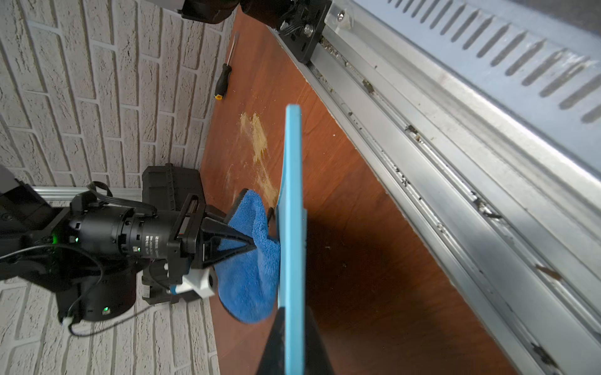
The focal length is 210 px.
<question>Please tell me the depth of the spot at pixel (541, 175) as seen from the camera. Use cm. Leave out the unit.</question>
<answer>11.6</answer>
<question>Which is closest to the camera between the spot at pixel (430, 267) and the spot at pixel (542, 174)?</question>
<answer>spot at pixel (542, 174)</answer>
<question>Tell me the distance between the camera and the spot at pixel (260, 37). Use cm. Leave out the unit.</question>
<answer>38.4</answer>
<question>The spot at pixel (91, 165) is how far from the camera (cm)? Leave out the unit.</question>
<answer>64.8</answer>
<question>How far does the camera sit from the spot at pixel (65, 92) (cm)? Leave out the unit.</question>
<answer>49.9</answer>
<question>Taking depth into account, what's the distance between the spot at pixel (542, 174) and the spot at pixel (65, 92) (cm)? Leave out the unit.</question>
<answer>81.0</answer>
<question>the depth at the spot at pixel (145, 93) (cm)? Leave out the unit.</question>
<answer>56.6</answer>
